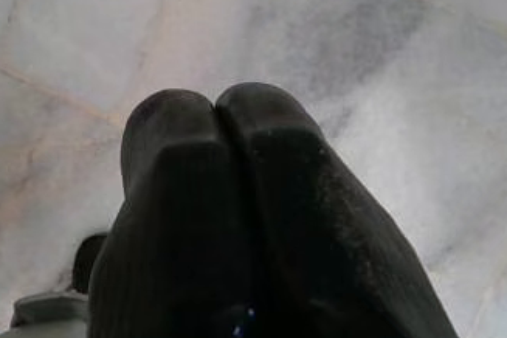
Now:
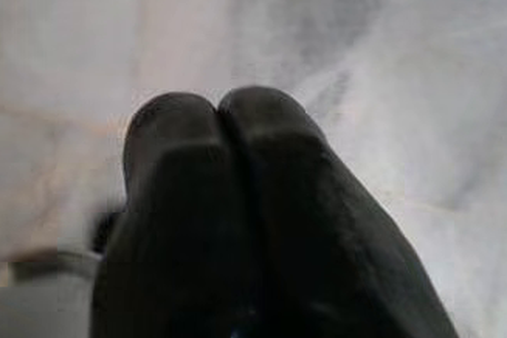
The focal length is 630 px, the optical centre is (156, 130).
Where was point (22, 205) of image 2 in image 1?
[4, 169]
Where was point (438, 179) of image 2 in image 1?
[422, 233]
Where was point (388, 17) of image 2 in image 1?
[406, 61]
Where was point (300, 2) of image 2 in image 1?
[320, 27]
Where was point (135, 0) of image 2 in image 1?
out of view
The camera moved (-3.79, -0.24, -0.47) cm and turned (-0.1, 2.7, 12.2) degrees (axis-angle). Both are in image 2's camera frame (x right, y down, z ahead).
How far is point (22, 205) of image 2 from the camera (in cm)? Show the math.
Same point in image 1: (4, 169)
Lens distortion: small
With the camera's turn undone = (4, 169) rotated by (0.1, -2.7, -12.2) degrees = (-16, 203)
Shift in x = -16 − 22 = -38 px
Pixels from centre = -16 − 156 = -172 px
Depth = (focal length × move right − pixels from centre × move ahead) ÷ shift = (630 × (-3.79) − (-172) × (-0.47)) ÷ (-38) = (-2387.7 − 80.84) ÷ (-38) = -2468.54 ÷ (-38) = 65.0 cm
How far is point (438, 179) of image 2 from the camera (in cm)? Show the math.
Same point in image 1: (422, 233)
Lens distortion: small
With the camera's turn undone = (422, 233) rotated by (0.1, -2.7, -12.2) degrees = (403, 176)
Shift in x = 403 − 438 = -35 px
Pixels from centre = 403 − 156 = 247 px
Depth = (focal length × move right − pixels from centre × move ahead) ÷ shift = (630 × (-3.79) − 247 × (-0.47)) ÷ (-35) = (-2387.7 − (-116.09)) ÷ (-35) = -2271.61 ÷ (-35) = 64.9 cm
